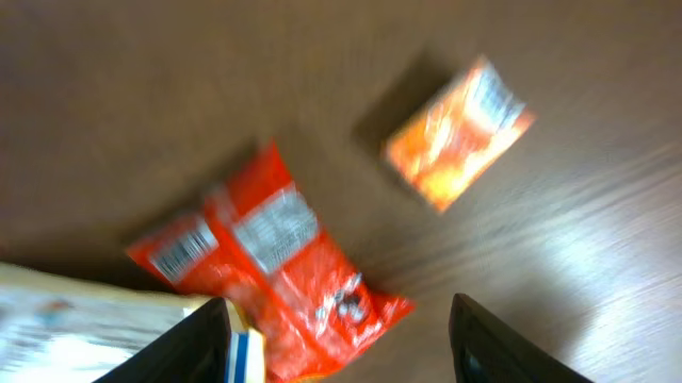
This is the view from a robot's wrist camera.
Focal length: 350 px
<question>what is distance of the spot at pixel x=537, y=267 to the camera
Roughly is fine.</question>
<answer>24 centimeters</answer>
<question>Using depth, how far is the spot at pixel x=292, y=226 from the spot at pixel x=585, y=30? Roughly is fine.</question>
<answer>23 centimeters</answer>
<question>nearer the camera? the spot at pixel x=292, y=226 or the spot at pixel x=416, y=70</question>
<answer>The spot at pixel x=292, y=226</answer>
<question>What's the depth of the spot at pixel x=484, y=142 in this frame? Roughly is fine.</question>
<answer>20 centimeters</answer>
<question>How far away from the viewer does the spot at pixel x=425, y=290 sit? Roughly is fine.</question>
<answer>24 centimeters</answer>
